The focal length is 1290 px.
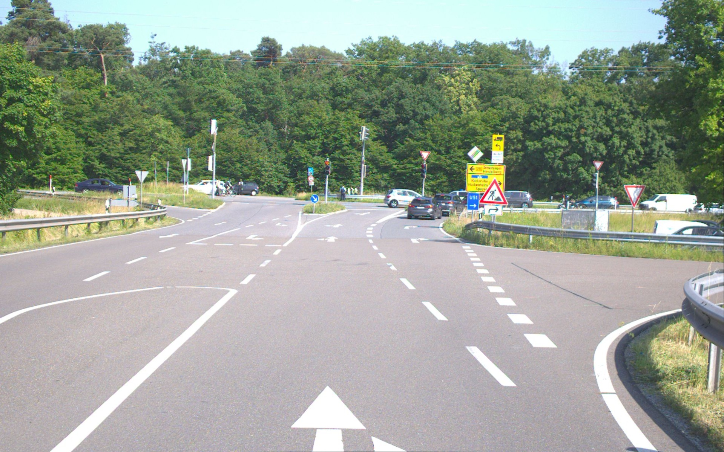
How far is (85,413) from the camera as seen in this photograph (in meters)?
9.10

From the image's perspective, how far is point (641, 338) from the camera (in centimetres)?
1532

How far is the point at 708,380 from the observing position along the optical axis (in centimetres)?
1076

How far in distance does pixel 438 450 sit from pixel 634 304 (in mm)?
13537

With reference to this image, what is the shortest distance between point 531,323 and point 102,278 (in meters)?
9.77

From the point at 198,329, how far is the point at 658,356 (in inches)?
207

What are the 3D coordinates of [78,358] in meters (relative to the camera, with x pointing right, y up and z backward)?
(-2.64, -1.29, -12.15)

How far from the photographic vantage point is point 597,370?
39.9ft

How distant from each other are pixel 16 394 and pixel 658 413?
4892 millimetres

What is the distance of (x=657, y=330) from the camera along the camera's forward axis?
16293 millimetres

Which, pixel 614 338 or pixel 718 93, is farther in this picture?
pixel 718 93

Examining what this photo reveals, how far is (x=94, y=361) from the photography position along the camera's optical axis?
12.0 m

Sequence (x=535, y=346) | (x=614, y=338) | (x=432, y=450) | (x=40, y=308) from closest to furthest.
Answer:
1. (x=432, y=450)
2. (x=535, y=346)
3. (x=614, y=338)
4. (x=40, y=308)

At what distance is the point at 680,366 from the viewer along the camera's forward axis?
1240cm

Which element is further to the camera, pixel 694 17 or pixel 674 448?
pixel 694 17

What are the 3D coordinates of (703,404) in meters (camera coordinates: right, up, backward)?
(2.67, -1.42, -10.03)

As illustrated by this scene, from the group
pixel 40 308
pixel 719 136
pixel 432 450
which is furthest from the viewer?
pixel 719 136

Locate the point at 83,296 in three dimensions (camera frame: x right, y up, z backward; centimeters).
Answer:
(-420, -113, -1961)

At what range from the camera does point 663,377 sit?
11.6 meters

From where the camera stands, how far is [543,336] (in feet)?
49.7

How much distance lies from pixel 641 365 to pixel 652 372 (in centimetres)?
103

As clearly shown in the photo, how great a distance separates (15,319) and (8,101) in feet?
169

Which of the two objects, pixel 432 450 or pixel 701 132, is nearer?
pixel 432 450
